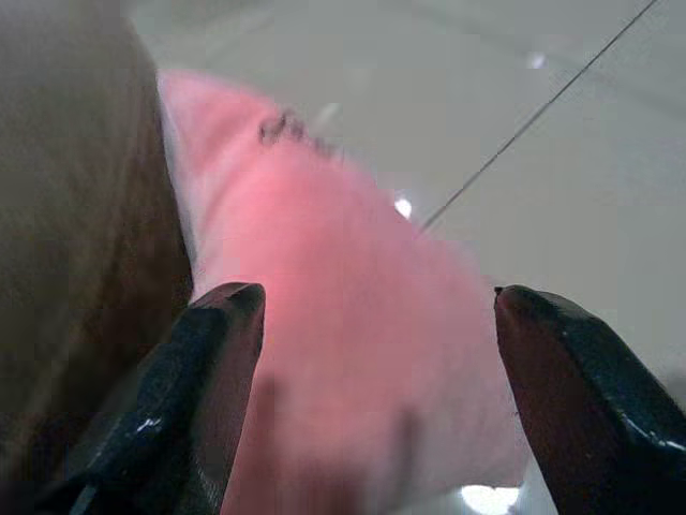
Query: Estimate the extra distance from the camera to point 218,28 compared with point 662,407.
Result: 0.717 meters.
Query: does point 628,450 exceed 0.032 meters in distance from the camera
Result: Yep.
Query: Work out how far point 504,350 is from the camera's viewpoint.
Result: 0.102 meters.
